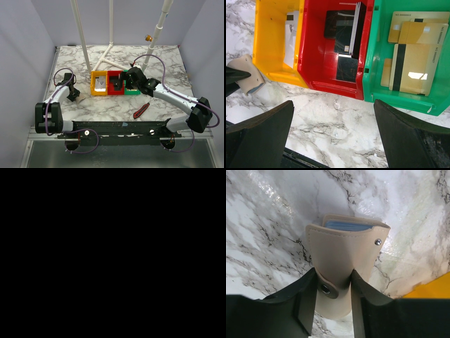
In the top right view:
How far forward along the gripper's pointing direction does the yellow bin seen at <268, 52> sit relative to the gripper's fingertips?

The approach depth from the fingertips to the yellow bin seen at <268, 52> is about 18.0 cm.

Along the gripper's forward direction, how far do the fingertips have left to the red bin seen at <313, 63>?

The axial distance from the jaws to the red bin seen at <313, 63> is 13.4 cm.

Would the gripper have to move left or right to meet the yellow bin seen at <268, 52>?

Aligning the TCP with the yellow bin seen at <268, 52> requires a shift to the left.

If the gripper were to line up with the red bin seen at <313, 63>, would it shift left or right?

Relative to the gripper, the red bin seen at <313, 63> is on the left.

